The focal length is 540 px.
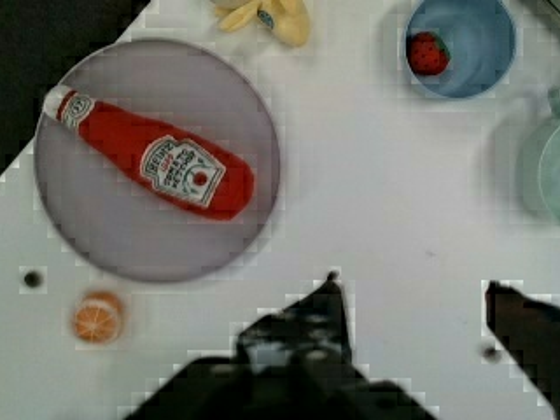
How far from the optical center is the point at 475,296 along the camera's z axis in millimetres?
558

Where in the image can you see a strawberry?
(429, 53)

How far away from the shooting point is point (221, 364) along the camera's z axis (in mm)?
105

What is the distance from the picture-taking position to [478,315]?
1.834ft

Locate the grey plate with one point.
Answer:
(111, 237)

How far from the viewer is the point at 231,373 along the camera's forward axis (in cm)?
10.2

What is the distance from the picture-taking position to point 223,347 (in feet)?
1.888

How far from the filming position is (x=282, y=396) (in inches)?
4.07

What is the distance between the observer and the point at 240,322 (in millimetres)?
573
